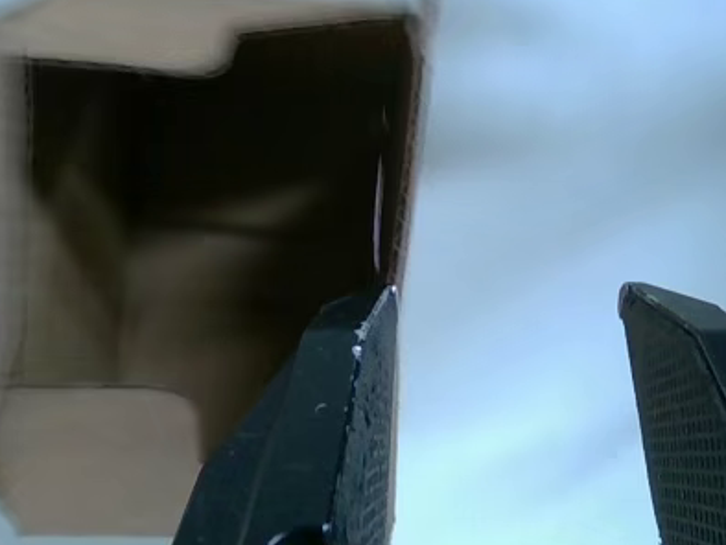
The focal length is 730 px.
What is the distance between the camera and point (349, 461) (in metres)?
0.066

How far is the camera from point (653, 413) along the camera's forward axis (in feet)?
0.288

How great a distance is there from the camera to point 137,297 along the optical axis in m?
0.178

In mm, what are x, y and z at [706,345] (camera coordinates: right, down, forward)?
(34, 7, 69)

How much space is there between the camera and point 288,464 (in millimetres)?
64

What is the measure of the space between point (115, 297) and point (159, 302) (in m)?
0.011

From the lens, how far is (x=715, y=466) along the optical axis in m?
0.064

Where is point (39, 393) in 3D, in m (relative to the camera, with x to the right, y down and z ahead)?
(-0.041, 0.015, 0.099)

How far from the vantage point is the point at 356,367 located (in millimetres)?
72

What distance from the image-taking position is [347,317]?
0.263ft

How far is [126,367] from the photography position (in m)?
0.175

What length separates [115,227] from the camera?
0.550 ft

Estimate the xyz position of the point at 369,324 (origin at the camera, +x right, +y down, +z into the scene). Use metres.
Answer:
(0.001, 0.006, 0.079)
